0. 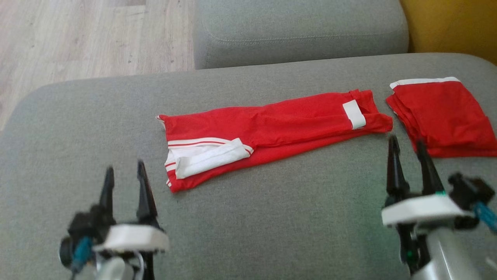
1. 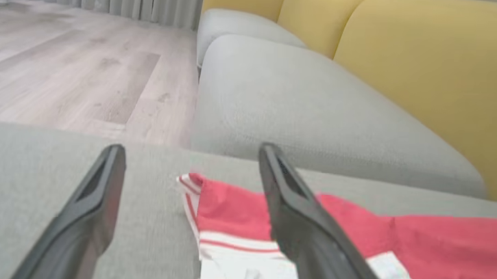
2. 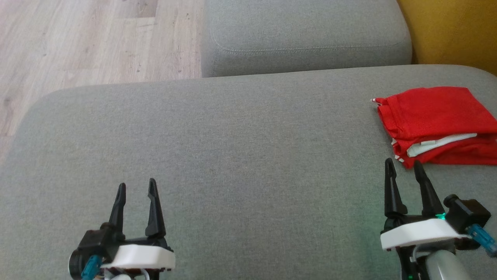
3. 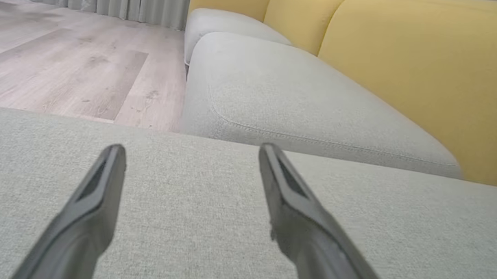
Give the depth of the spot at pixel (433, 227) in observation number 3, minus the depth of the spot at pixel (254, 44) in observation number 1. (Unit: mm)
-945 mm.
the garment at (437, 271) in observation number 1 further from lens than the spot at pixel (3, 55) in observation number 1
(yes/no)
No.
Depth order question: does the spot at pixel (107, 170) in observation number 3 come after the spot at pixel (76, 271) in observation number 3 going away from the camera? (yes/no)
Yes.
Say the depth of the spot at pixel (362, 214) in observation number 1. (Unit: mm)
Roughly 319 mm.
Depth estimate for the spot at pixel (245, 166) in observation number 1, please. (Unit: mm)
Roughly 429 mm.
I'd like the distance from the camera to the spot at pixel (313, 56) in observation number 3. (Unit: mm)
Roughly 1402 mm.
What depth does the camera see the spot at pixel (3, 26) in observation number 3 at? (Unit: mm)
Roughly 1974 mm.
